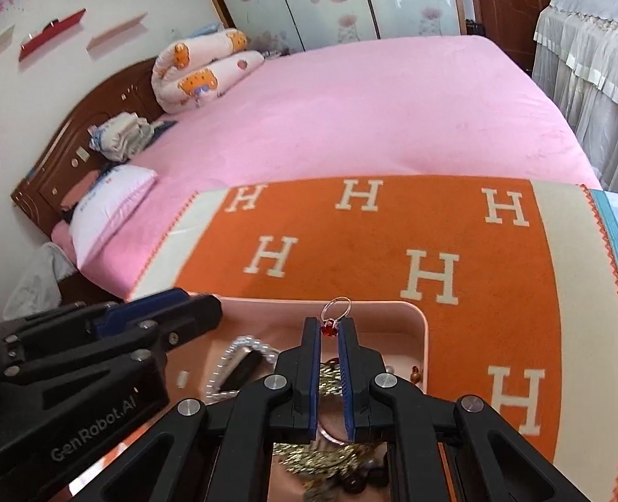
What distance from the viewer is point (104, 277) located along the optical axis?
74.9 centimetres

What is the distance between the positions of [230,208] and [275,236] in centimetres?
9.9

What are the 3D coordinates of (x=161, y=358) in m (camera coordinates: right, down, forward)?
(-0.053, 0.037, 0.084)

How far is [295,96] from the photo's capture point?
0.916 meters

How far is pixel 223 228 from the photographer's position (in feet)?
1.054

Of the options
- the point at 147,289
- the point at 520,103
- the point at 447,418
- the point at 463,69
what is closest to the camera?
the point at 447,418

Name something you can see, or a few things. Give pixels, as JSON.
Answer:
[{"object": "red-stoned ring", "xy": [335, 308]}]

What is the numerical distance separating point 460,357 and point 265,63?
209.7 centimetres

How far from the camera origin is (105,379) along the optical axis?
5.4 centimetres

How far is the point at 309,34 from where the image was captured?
1919 millimetres

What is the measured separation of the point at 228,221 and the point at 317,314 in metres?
0.199

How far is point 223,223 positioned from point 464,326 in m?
0.278

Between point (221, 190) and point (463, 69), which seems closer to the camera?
point (221, 190)

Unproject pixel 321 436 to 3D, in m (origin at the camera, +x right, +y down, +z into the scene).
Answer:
(0.006, 0.111, 0.141)

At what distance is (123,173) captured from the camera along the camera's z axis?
2.501 feet

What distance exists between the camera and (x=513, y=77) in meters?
0.615

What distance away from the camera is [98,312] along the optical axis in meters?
0.111

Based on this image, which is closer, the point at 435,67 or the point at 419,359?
the point at 419,359
